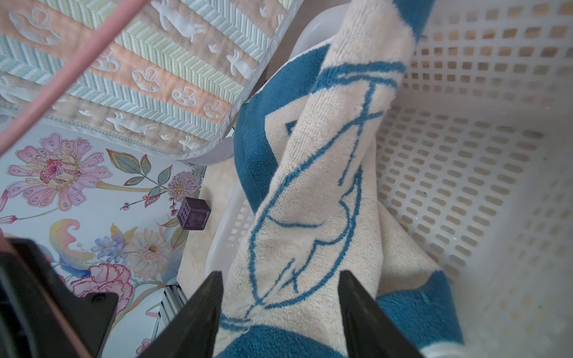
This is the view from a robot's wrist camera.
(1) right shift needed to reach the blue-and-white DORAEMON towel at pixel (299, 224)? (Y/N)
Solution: Y.
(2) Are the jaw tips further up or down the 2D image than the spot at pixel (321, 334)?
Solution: Up.
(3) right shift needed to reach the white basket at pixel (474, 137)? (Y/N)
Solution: Y.
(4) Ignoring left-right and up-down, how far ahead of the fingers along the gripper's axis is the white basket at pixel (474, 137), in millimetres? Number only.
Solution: 122
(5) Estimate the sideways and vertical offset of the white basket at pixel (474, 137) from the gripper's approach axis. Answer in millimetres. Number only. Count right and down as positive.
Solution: 183, -30
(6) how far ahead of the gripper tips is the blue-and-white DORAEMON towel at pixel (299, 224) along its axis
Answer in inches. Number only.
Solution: 1.7
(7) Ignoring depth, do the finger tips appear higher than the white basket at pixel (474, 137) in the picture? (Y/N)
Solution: N.
